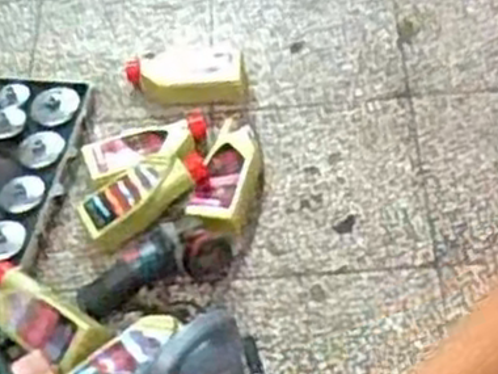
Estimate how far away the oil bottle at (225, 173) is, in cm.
180.1
